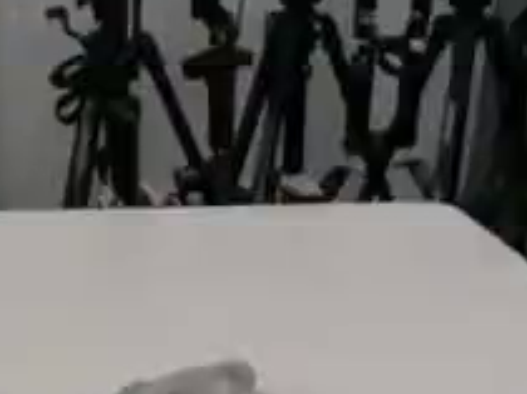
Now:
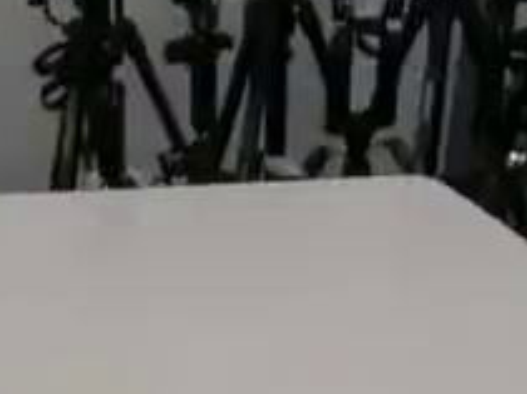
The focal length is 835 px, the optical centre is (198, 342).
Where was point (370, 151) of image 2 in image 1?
[389, 172]
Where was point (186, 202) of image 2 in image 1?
[199, 222]
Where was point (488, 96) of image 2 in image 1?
[511, 118]
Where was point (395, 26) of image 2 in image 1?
[418, 46]
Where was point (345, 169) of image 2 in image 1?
[363, 189]
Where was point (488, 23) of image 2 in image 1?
[512, 44]
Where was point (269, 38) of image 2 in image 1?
[289, 56]
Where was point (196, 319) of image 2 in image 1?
[198, 350]
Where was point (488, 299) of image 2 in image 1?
[506, 336]
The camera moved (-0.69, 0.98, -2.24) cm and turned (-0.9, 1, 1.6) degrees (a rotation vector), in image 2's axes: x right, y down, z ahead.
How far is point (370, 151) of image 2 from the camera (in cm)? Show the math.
In image 1: (389, 172)
Lens distortion: small
Without the rotation = (389, 172) rotated by (0.9, -1, -1.6) degrees = (369, 154)
Parallax in y = 154 - 151 = 3 px, too small to triangulate
Depth by eye ≈ 140.9 cm
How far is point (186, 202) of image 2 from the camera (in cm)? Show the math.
In image 1: (199, 222)
Lens distortion: small
Without the rotation = (199, 222) rotated by (0.9, -1, -1.6) degrees = (181, 209)
Parallax in y = 209 - 202 = 7 px, too small to triangulate
Depth by eye ≈ 66.9 cm
